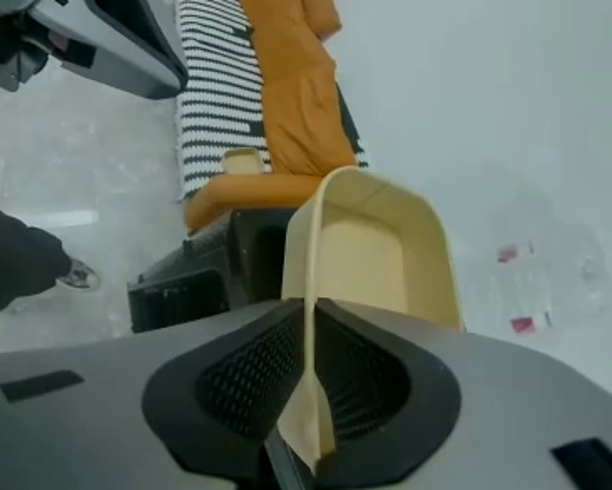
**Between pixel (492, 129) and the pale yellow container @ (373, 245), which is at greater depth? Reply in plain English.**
I'd go with pixel (492, 129).

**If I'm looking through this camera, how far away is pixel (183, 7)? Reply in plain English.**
84.5 cm.

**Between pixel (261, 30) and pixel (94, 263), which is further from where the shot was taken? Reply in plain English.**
That's pixel (261, 30).

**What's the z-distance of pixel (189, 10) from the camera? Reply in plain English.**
Close to 86.1 cm.

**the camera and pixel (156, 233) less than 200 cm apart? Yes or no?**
Yes.

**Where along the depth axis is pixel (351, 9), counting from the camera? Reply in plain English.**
Its depth is about 87.1 cm.

